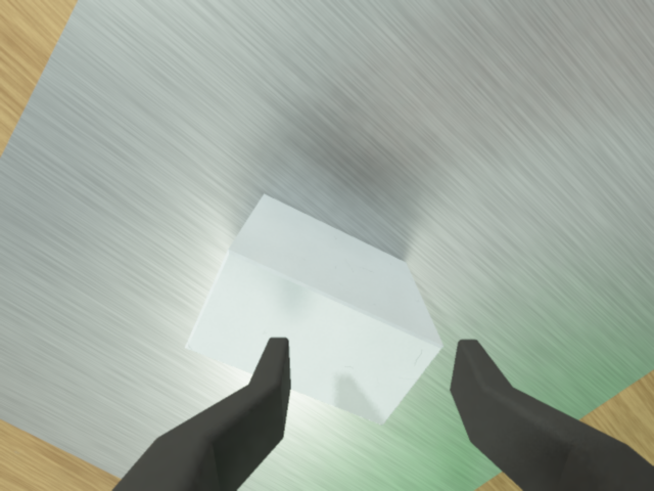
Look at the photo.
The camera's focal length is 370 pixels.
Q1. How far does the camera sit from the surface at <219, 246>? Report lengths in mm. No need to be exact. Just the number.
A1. 166

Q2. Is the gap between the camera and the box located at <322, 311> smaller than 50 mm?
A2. No.

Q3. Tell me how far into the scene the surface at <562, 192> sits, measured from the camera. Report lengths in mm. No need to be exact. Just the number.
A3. 156

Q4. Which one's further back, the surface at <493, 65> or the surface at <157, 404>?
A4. surface at <157, 404>

